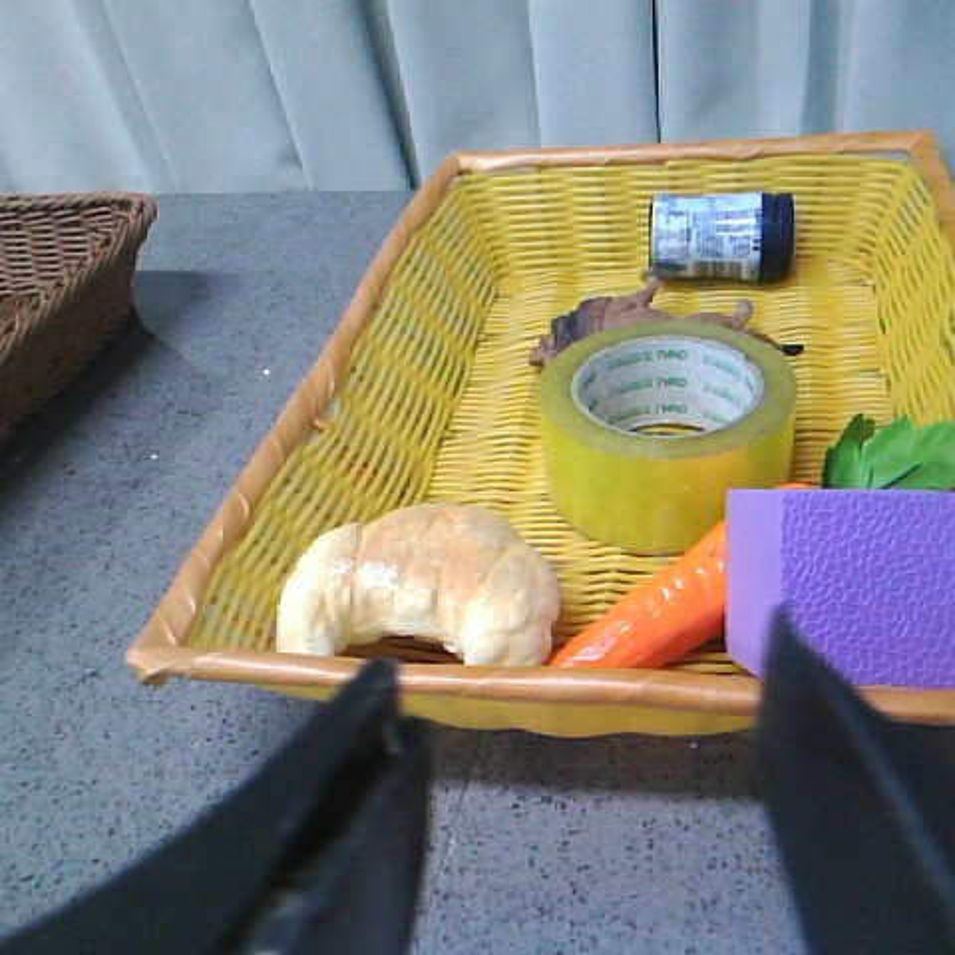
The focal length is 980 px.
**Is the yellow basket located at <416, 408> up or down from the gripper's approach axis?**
down

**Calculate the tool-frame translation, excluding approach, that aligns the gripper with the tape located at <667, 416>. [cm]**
right: 4.3 cm; down: 7.8 cm

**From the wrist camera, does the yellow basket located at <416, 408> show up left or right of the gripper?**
left

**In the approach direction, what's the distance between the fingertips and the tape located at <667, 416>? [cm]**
about 35.1 cm

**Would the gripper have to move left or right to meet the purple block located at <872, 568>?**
right

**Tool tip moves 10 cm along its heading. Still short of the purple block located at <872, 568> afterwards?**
yes

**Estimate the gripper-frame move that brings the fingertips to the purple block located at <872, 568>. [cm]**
right: 8.6 cm; down: 6.2 cm; forward: 16.3 cm

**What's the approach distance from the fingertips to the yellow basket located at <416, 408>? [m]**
about 0.359 m

